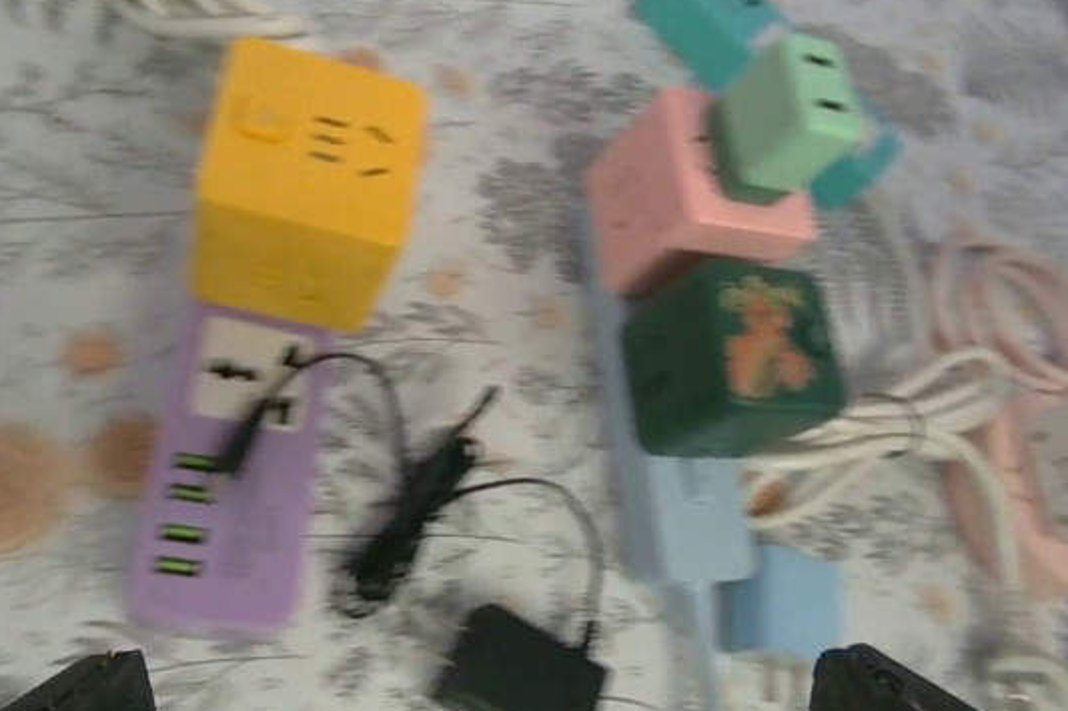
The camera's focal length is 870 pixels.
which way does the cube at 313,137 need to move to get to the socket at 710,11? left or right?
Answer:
right
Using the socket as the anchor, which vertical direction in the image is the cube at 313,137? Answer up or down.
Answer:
down
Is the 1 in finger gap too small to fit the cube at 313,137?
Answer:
yes
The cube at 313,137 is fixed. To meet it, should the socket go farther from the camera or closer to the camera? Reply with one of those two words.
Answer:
closer
